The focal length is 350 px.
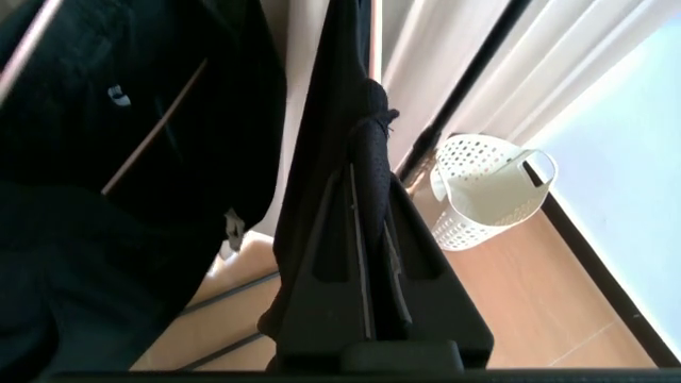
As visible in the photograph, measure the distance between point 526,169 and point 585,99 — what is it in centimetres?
34.1

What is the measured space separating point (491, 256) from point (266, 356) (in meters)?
0.94

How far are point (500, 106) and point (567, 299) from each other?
0.83 meters

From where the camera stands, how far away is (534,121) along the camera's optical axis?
1.36 m

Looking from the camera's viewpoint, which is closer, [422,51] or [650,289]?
[422,51]

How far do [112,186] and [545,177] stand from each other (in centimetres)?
131.0

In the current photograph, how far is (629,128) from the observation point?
46.17 inches

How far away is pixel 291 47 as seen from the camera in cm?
53.3

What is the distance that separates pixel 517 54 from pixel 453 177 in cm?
64.8

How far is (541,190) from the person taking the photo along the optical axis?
1196mm

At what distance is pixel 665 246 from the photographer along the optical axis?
1166 millimetres

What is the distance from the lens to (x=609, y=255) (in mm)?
1349

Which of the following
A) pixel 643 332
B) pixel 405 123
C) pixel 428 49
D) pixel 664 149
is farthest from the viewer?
pixel 643 332

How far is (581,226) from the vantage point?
1.42 meters

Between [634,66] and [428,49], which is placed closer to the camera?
[428,49]

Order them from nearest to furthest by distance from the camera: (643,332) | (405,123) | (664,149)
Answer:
1. (405,123)
2. (664,149)
3. (643,332)

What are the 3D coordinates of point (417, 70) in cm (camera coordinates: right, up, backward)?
(17.9, 27.0, -78.1)

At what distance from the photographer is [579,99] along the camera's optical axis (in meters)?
1.30

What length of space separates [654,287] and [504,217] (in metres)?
0.57

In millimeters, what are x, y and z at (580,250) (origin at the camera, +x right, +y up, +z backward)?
(1017, -252, -1448)

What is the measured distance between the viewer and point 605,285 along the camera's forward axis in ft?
4.52

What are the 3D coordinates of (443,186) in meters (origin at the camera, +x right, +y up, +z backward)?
(0.345, 0.013, -1.144)
